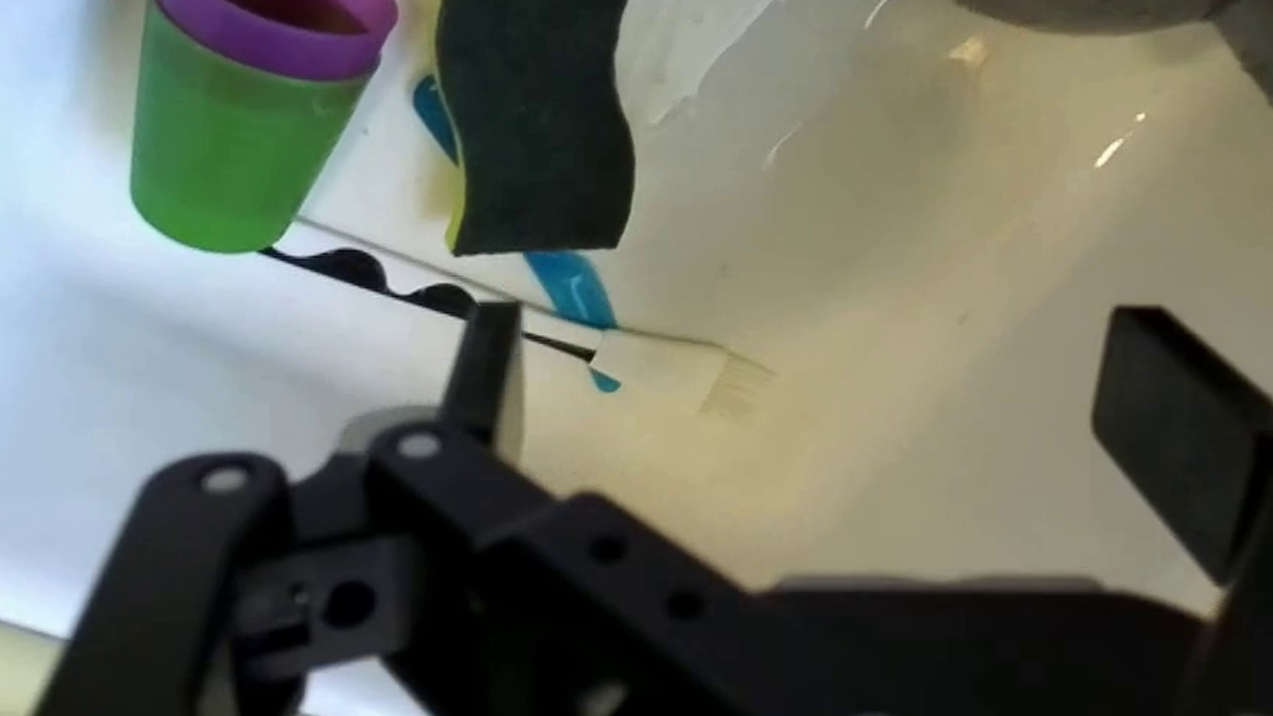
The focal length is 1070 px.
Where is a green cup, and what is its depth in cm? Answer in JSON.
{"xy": [236, 123], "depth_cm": 34.3}
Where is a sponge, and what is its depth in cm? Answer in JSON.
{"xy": [529, 21], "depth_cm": 39.3}
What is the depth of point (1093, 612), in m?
0.093
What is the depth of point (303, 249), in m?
0.438
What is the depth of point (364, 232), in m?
0.441
